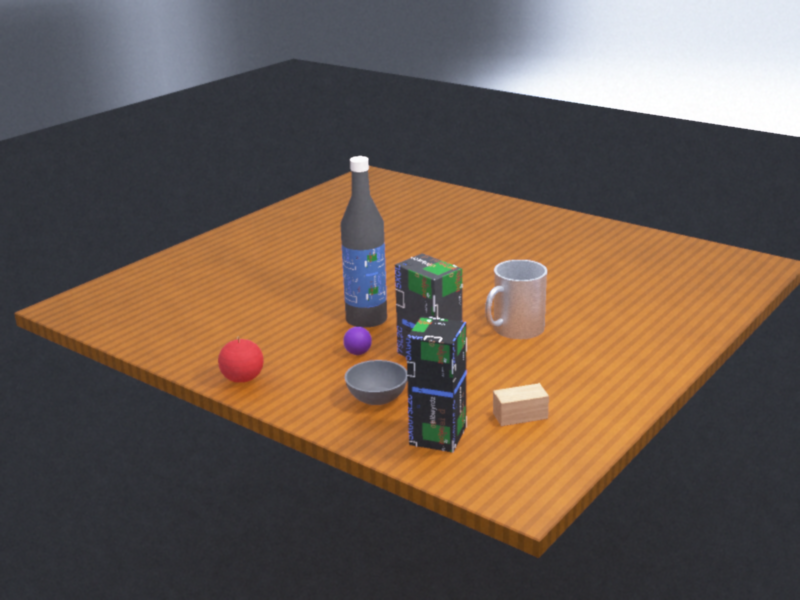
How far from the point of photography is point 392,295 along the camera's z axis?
6.340ft

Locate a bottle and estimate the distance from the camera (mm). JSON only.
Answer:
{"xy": [363, 253], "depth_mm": 1752}

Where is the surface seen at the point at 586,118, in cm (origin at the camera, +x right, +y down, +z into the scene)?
(109.9, -107.0, 598.3)

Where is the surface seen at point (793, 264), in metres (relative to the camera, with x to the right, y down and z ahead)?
(0.780, -0.070, 2.011)

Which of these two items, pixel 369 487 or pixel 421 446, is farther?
pixel 369 487

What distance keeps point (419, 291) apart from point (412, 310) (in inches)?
1.72

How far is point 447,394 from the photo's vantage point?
141.5 centimetres

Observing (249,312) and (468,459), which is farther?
(249,312)

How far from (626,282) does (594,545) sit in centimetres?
86.8

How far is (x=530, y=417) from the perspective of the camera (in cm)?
151.9

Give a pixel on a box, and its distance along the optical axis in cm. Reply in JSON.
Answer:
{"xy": [436, 383], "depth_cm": 141.3}

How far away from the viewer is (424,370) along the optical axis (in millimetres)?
1411

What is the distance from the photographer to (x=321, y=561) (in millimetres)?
2507

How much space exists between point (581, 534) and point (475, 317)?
98.0 cm

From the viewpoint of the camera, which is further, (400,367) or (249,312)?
(249,312)

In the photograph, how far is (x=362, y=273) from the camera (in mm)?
1769

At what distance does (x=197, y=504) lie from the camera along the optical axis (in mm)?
2729

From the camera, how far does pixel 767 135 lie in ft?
18.317

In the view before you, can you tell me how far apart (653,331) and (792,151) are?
156.86 inches
